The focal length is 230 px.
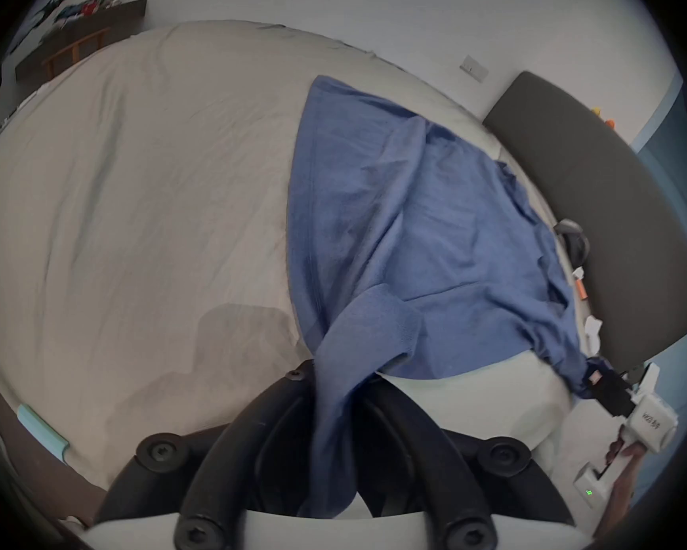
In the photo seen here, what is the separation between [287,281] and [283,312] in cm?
1.9

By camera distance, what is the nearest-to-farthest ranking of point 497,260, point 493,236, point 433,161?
point 497,260 → point 493,236 → point 433,161

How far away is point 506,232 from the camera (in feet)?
0.904

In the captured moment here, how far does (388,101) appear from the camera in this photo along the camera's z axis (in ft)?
1.083

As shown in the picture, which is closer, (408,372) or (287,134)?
(408,372)

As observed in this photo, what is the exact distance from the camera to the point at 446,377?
0.141 meters

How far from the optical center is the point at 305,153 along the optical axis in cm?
18.4

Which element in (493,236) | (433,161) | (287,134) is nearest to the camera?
(287,134)

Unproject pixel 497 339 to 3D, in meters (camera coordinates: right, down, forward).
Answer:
(0.138, 0.060, 0.168)

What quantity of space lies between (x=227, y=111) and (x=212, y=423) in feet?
0.882

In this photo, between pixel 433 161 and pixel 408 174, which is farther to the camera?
pixel 433 161

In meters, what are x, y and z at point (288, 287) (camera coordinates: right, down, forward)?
(-0.032, 0.007, 0.127)

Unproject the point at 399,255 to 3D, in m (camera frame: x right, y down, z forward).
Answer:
(0.042, -0.015, 0.168)

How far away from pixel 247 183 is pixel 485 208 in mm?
308

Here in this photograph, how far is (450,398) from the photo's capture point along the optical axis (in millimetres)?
138

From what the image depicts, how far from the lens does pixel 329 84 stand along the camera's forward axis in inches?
11.50

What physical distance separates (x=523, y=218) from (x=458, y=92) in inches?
45.22

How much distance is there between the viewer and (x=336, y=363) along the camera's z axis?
0.324 feet

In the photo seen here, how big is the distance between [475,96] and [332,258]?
153.9 cm

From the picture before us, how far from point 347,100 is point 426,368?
14.63 inches

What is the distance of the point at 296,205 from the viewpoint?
15.4 centimetres

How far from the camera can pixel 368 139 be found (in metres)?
0.240

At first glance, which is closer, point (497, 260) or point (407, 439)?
point (407, 439)
